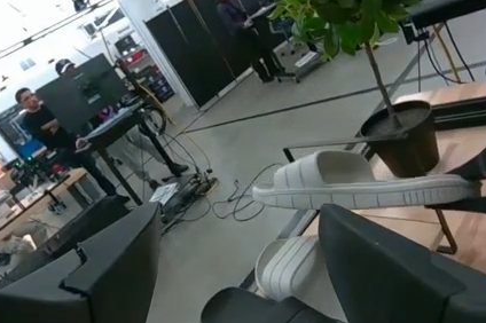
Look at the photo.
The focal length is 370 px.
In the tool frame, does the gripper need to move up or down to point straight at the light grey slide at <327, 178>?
Down

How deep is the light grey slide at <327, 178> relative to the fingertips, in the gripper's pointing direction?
~262mm

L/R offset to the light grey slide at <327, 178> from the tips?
Right by 115mm

